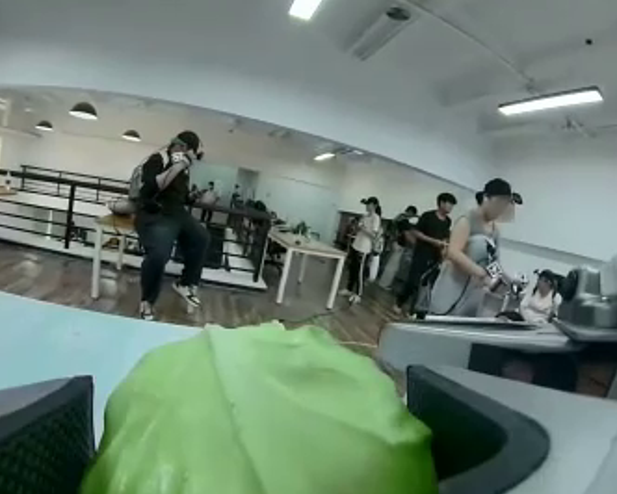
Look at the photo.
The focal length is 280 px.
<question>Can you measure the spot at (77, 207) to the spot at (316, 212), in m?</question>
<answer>4.676 m</answer>
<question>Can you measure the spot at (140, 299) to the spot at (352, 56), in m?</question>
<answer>3.782 m</answer>
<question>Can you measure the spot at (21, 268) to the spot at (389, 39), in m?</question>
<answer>4.660 m</answer>
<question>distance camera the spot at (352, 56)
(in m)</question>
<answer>3.261 m</answer>
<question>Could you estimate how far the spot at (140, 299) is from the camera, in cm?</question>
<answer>221.3 cm</answer>
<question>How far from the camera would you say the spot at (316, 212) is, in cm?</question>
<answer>627.8 cm</answer>
